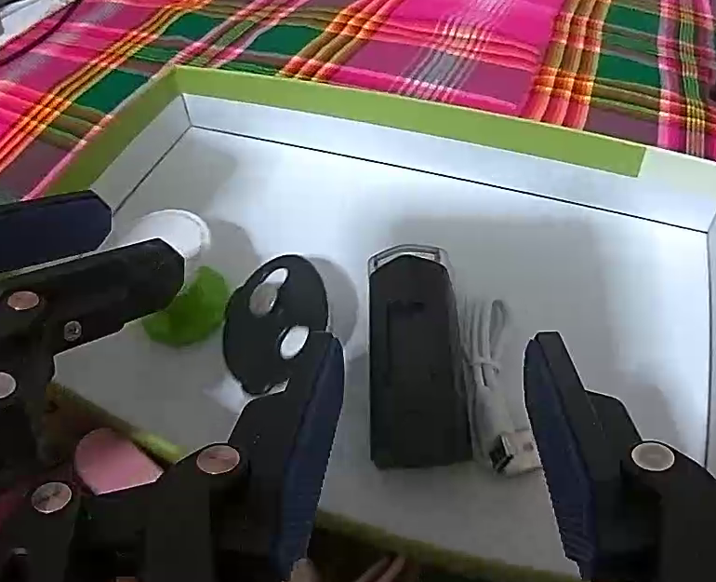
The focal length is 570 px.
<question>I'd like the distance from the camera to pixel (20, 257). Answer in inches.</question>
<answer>That's 5.7 in.</answer>
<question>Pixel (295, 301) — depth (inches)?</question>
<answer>Estimated at 6.5 in.</answer>
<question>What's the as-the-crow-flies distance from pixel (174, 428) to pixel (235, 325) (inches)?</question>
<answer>1.5 in</answer>
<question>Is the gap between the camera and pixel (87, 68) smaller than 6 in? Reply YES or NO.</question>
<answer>NO</answer>
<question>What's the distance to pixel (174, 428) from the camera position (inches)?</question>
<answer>About 6.7 in from the camera.</answer>
